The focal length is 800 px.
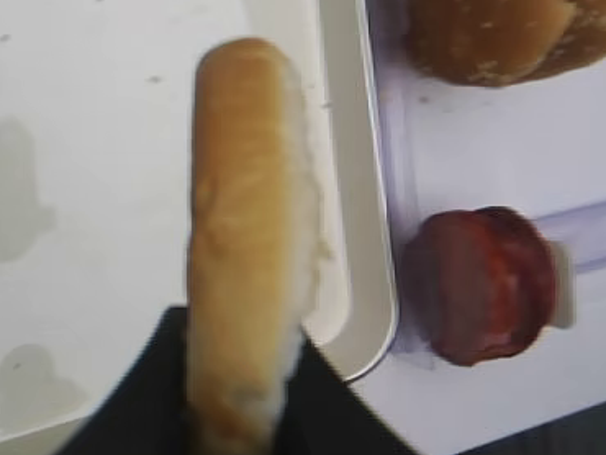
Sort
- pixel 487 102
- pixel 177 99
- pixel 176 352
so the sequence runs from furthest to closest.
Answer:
pixel 487 102 > pixel 177 99 > pixel 176 352

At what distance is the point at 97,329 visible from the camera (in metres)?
0.322

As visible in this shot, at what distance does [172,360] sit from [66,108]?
0.231 m

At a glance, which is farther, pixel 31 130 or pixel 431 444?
pixel 431 444

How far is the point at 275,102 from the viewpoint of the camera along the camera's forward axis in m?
0.102

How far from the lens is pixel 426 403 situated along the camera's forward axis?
40.0 centimetres

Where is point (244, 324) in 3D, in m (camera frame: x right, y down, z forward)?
(-0.006, 0.011, 0.089)

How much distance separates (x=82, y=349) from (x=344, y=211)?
12.9cm

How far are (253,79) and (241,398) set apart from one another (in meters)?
0.041

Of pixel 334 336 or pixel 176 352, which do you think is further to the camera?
pixel 334 336

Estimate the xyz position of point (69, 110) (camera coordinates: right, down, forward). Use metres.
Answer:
(-0.092, -0.046, 0.307)

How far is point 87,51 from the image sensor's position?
0.308 metres

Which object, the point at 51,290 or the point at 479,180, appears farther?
the point at 479,180

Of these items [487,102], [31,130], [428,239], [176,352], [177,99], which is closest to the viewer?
[176,352]

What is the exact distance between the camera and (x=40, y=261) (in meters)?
0.309

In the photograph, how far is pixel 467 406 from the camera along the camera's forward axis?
0.411 m

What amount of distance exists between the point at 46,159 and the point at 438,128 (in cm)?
18.3

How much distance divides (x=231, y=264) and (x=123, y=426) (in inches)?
0.82

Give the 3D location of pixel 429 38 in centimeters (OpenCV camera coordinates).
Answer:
(5.1, -7.6, 32.4)

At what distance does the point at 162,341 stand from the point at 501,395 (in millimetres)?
344

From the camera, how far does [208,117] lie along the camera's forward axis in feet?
0.332

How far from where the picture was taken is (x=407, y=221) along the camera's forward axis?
365mm

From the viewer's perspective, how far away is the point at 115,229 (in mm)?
321
